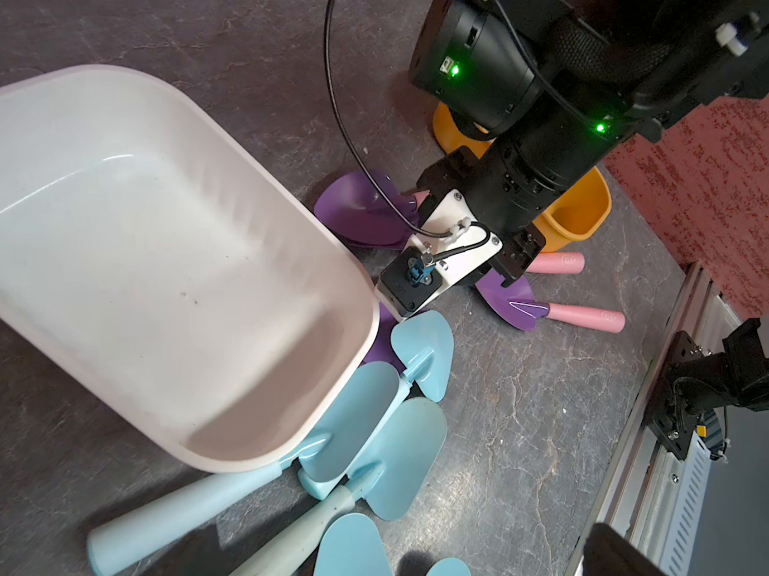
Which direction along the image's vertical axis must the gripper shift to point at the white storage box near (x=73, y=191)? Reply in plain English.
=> For pointing at the white storage box, the required shift in the wrist image is up.
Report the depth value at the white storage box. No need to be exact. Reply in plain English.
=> Seen from the camera, the white storage box lies at a depth of 264 mm.
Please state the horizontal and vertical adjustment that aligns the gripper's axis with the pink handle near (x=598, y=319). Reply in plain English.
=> The alignment correction needed for the pink handle near (x=598, y=319) in the end effector's frame is 243 mm to the right and 105 mm down.
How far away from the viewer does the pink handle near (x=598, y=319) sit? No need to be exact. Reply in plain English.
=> The pink handle near (x=598, y=319) lies at roughly 456 mm from the camera.
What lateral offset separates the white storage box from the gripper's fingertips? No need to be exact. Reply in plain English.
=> The arm's lateral step to align the jaws with the white storage box is 228 mm to the left.
